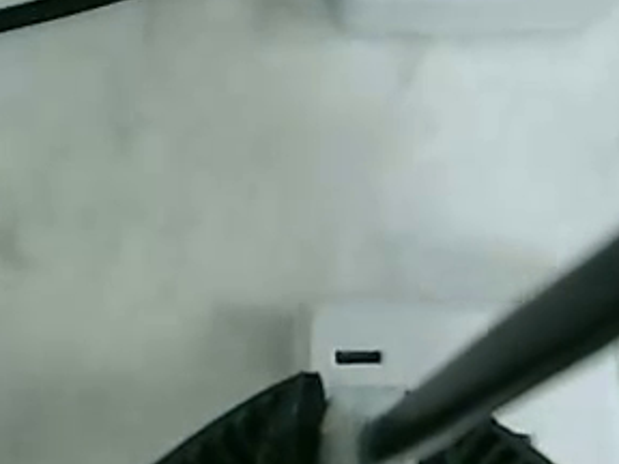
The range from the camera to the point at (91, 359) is 16.2cm.
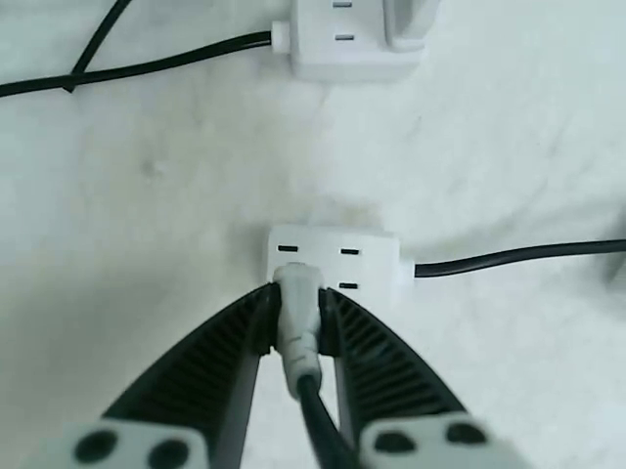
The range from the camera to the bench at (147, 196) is 16.9cm.
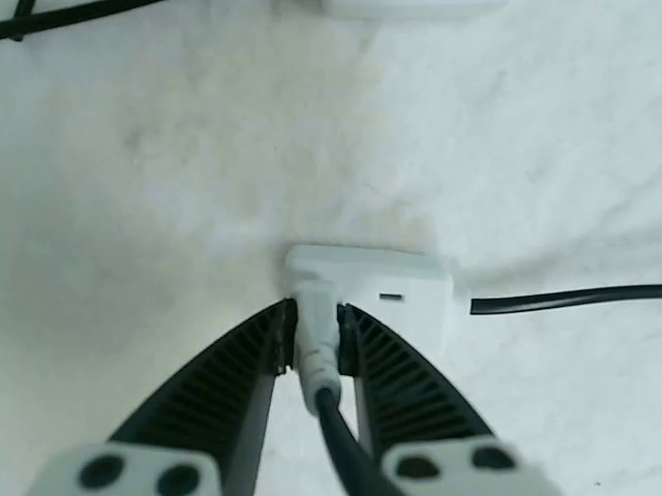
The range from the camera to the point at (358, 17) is 12.3cm.
